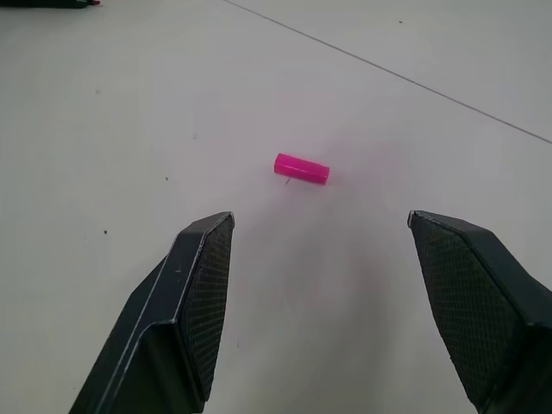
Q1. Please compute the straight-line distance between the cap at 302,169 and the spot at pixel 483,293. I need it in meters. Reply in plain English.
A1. The vector from the cap at 302,169 to the spot at pixel 483,293 has a length of 0.118 m.

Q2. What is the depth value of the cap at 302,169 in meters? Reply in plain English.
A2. From the viewpoint of this photo, the cap at 302,169 is 0.175 m away.

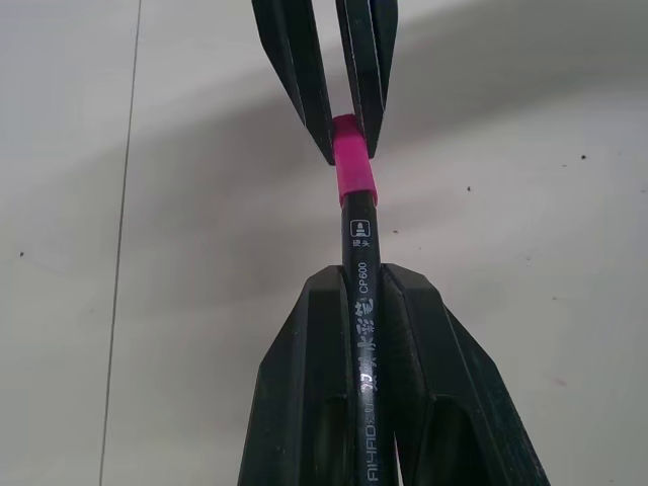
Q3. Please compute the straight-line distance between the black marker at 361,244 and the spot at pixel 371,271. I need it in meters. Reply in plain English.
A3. The vector from the black marker at 361,244 to the spot at pixel 371,271 has a length of 0.007 m.

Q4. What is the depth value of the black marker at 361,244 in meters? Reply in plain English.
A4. From the viewpoint of this photo, the black marker at 361,244 is 0.090 m away.

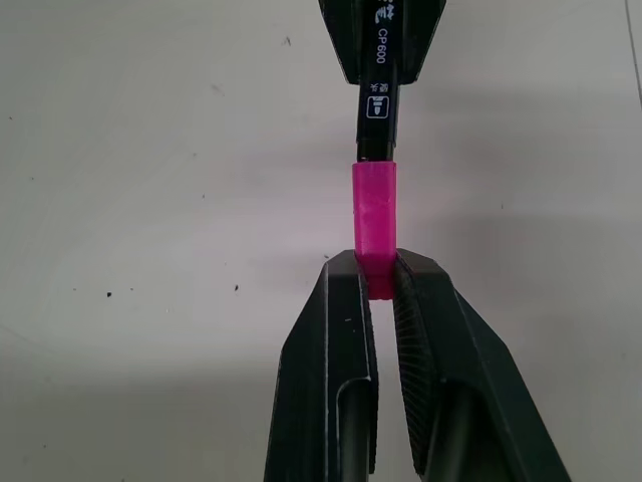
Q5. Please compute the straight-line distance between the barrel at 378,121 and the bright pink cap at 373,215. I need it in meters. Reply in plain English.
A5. The vector from the barrel at 378,121 to the bright pink cap at 373,215 has a length of 0.023 m.

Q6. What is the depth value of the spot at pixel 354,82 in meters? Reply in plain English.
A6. From the viewpoint of this photo, the spot at pixel 354,82 is 0.099 m away.

